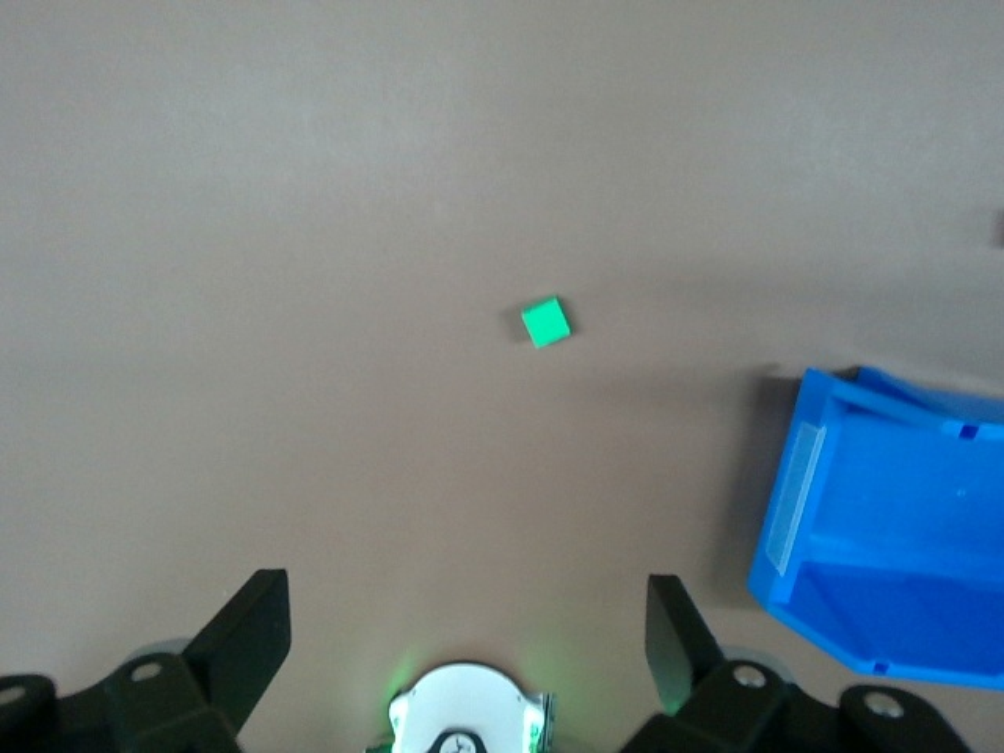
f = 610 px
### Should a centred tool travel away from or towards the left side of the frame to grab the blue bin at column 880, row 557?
Away from.

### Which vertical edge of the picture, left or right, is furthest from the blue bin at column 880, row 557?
Left.

